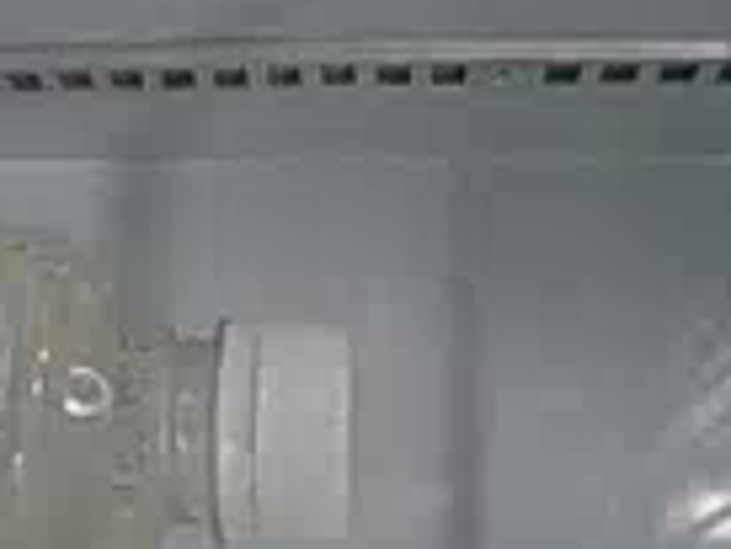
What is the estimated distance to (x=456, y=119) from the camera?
0.328m

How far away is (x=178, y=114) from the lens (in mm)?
326

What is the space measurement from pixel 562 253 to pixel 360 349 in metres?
0.062

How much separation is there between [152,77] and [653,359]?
0.505 ft

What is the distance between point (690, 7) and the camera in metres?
0.291

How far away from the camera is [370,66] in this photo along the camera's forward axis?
30.9 cm

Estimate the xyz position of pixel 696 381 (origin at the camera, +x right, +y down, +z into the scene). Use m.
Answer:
(0.086, 0.029, 0.321)

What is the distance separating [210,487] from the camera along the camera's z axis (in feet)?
0.487

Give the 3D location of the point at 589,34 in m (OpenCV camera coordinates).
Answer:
(0.053, -0.057, 0.301)

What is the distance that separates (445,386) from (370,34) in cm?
9.5

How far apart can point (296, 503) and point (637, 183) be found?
21.4 centimetres

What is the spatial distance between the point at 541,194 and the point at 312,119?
0.223 feet

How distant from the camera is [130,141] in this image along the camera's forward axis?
33.5cm

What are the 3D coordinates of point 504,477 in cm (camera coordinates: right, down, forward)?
(3.6, 5.4, 31.1)

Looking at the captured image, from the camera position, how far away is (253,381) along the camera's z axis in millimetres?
152

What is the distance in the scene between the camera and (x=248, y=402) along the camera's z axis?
151 millimetres

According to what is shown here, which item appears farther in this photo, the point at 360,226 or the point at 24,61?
the point at 360,226

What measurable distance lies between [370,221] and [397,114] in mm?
31

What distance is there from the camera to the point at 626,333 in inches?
12.85
